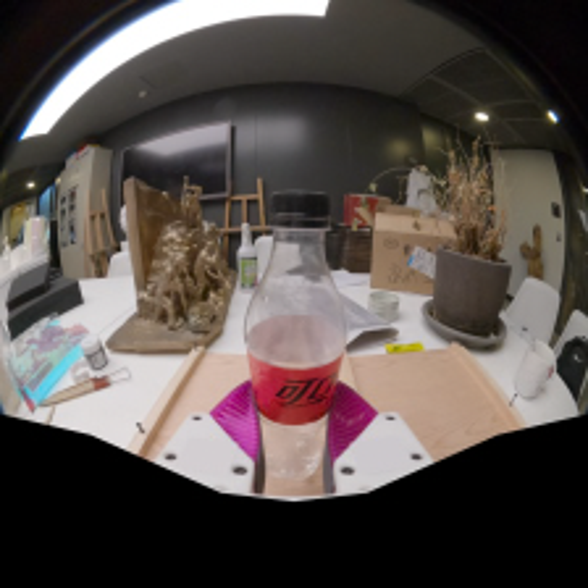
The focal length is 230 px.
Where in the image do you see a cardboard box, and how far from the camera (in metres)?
(408, 248), 0.698 metres

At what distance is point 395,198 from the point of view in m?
2.293

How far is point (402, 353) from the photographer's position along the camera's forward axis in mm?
414

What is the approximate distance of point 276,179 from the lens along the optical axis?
7.072ft

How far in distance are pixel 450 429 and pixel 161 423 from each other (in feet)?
1.310

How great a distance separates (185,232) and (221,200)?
6.129 feet

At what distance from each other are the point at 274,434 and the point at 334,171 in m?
2.488

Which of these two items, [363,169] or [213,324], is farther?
[363,169]

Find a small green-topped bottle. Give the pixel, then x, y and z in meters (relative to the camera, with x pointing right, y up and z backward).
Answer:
(248,261), at (-0.153, 0.102, -0.725)

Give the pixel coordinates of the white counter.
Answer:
(119, 395)

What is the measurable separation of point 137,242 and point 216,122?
230.4 centimetres

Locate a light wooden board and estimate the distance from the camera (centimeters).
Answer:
(395, 395), 30.8 centimeters

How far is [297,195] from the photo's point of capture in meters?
0.087

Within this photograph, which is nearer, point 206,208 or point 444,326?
point 444,326

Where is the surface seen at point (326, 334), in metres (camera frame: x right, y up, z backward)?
(0.013, -0.018, -0.095)

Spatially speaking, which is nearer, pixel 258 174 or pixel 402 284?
pixel 402 284

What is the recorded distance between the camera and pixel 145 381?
1.059 ft

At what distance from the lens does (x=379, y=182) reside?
7.280 feet

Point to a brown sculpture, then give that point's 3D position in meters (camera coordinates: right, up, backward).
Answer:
(179, 276), at (-0.253, 0.035, -0.457)

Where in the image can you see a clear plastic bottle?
(295, 368)

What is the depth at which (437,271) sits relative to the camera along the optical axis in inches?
18.78

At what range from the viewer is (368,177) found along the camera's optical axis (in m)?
2.192

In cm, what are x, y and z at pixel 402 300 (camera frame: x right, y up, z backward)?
(34.8, -2.5, -68.7)
